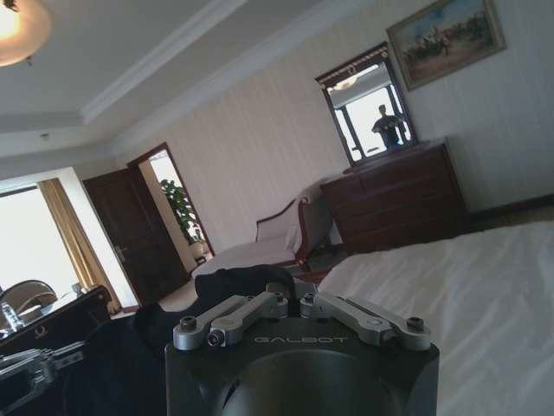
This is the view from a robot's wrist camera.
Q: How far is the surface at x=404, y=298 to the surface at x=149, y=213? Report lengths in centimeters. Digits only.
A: 461
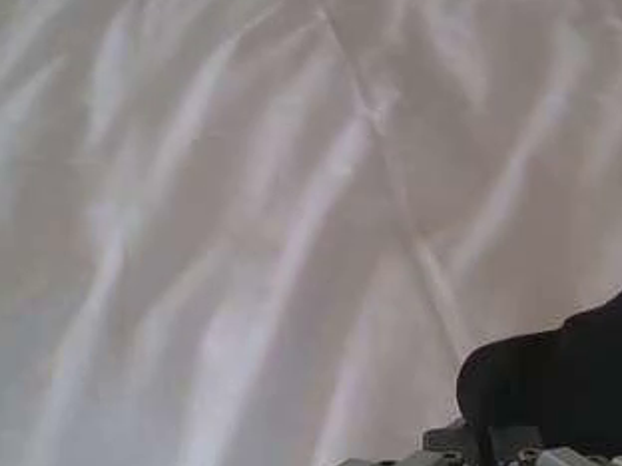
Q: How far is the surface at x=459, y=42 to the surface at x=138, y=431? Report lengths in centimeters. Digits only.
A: 51
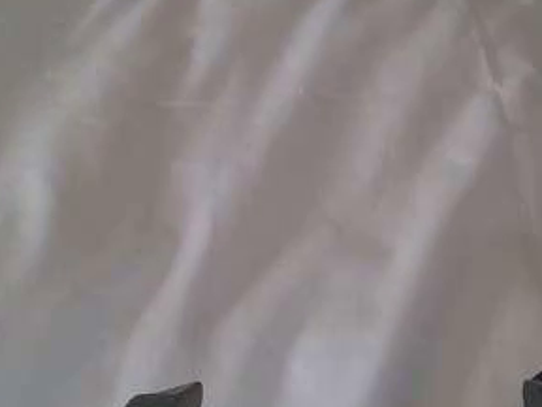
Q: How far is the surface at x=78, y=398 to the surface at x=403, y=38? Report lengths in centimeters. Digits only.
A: 36
